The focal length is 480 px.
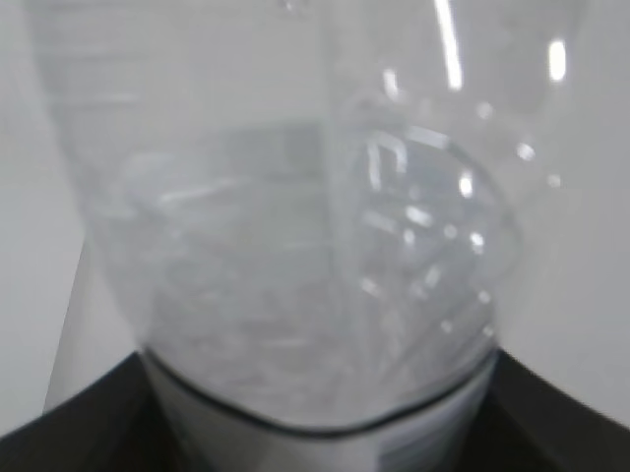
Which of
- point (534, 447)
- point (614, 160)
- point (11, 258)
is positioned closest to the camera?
point (534, 447)

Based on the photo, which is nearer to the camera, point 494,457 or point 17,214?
point 494,457

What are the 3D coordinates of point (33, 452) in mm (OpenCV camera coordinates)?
(-36, 30, 61)

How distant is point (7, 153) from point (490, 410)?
436mm

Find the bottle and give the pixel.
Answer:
(315, 247)

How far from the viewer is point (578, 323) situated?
0.320 metres

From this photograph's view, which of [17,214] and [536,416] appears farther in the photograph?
[17,214]

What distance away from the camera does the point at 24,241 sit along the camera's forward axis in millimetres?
415

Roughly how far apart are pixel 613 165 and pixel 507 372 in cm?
27.8

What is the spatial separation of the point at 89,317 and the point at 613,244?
1.505 feet

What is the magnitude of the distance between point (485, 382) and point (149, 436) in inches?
2.16

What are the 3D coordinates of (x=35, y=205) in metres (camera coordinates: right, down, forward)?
(-0.248, -0.012, 0.429)

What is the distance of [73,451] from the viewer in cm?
6.2

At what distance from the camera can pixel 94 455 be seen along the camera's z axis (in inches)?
2.39

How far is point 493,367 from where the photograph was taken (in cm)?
8.8

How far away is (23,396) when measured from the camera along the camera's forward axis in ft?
1.335

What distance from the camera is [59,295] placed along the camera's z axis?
45.6 cm

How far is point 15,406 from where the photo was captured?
39.9cm
